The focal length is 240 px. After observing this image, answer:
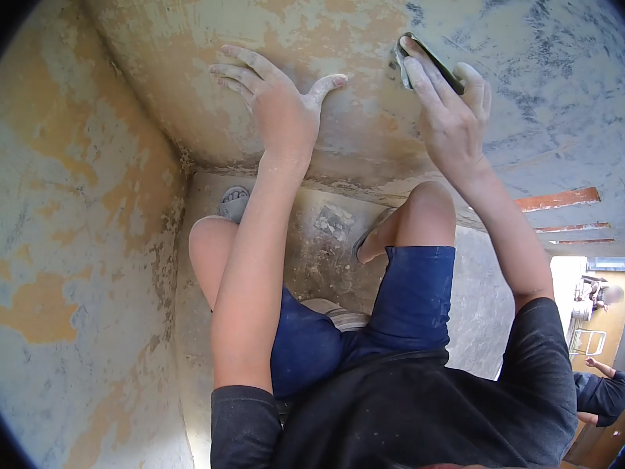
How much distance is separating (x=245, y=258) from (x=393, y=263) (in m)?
0.329

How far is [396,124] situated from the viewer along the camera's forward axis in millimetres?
350

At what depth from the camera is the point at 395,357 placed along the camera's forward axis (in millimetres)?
373

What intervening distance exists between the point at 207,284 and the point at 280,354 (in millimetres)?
149

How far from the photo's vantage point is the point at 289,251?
87.0cm

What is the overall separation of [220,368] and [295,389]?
0.160 meters

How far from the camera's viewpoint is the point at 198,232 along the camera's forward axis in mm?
308

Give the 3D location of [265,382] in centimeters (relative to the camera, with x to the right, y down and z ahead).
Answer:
(-6.1, 18.6, 25.7)

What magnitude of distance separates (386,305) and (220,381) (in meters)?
0.344

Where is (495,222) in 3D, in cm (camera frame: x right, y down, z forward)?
(23.7, -1.6, 24.6)

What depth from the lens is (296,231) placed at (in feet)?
2.872

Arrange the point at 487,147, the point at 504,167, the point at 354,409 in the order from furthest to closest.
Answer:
the point at 504,167
the point at 487,147
the point at 354,409

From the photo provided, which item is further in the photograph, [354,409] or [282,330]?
[282,330]

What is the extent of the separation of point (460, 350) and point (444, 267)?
1.105 meters

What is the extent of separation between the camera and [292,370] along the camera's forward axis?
335 millimetres

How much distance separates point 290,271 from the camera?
86.5 cm

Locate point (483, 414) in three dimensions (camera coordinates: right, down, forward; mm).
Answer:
(185, 200, 155)

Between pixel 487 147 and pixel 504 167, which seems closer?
pixel 487 147

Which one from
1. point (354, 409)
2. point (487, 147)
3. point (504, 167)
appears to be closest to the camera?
point (354, 409)

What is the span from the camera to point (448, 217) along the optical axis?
0.409 meters

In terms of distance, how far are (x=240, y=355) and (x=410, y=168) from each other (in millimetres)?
519

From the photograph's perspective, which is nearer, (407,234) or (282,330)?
(282,330)

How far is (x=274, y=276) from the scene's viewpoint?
27.5cm
